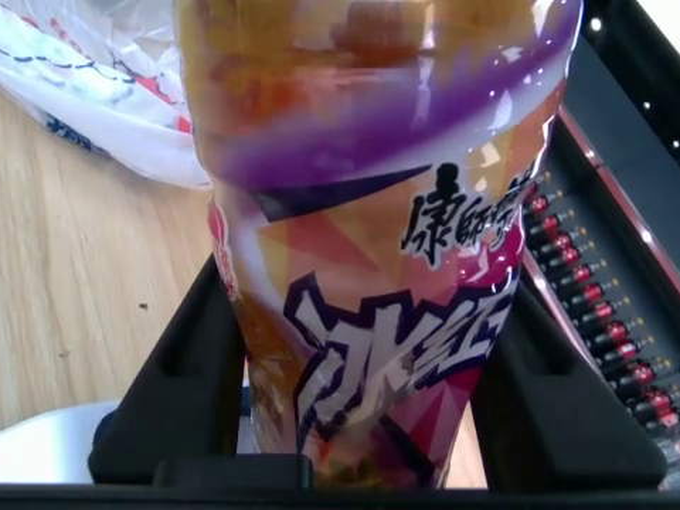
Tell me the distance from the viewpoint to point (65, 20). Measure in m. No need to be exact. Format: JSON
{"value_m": 0.35}

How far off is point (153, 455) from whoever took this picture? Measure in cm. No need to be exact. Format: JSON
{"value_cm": 6}

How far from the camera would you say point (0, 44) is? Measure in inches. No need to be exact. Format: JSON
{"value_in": 9}

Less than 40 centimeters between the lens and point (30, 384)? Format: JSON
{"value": true}

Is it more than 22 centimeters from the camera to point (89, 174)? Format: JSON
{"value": true}

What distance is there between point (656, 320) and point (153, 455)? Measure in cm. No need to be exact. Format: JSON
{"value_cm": 210}

